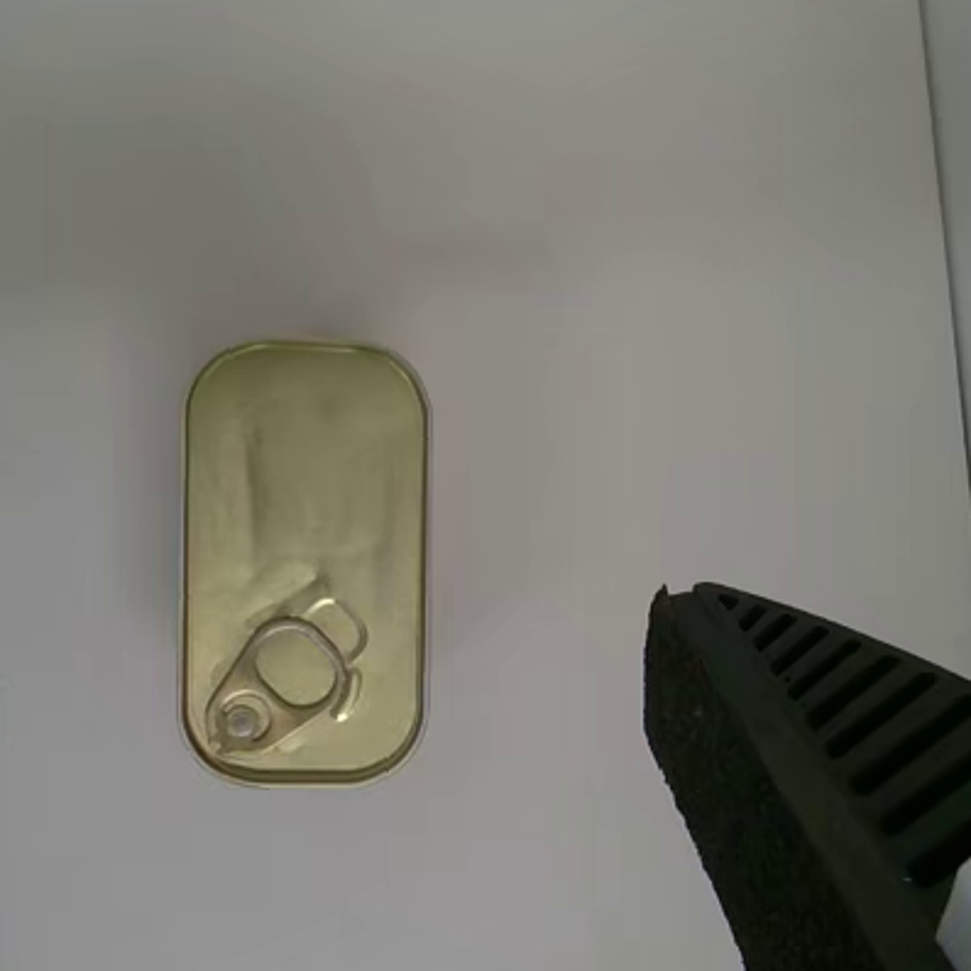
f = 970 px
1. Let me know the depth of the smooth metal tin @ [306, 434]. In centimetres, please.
Close to 21.7 centimetres.
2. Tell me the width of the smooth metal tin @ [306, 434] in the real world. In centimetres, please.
Around 5.4 centimetres, I'd say.
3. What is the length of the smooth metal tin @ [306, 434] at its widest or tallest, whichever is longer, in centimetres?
Looks like 10.0 centimetres.
